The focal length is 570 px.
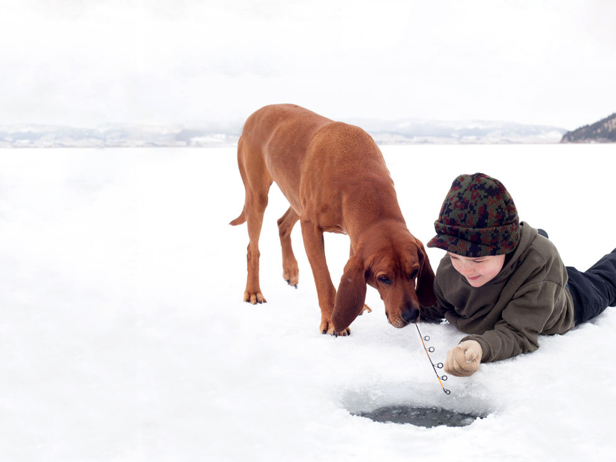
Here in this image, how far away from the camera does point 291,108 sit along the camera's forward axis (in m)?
4.03

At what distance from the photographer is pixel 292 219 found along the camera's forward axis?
13.8 ft

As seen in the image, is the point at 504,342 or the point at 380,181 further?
the point at 380,181

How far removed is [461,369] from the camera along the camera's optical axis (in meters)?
2.36

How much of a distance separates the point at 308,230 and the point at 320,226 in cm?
9

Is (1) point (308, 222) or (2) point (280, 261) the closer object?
(1) point (308, 222)

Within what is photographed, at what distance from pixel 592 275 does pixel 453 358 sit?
4.55 ft

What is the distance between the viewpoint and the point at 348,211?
2901 mm

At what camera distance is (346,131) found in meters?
3.30

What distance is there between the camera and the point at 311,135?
11.5 feet

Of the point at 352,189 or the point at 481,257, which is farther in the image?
the point at 352,189

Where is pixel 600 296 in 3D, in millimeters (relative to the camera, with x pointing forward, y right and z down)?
(3070, 1582, 355)

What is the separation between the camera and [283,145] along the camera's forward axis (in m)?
3.65

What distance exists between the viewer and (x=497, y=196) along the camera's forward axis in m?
2.44

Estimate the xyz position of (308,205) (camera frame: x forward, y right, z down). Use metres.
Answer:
(3.19, 0.00, -0.14)

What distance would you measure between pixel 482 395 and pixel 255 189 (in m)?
2.19

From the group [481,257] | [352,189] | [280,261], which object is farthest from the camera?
[280,261]

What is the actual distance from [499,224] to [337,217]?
2.86 feet

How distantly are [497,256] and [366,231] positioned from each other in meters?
0.61

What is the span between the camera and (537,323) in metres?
2.60

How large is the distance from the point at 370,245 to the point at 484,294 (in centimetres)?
61

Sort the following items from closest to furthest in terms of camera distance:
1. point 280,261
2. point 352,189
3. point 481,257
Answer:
point 481,257 → point 352,189 → point 280,261

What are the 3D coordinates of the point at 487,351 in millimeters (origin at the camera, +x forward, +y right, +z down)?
(2484, 784, 527)
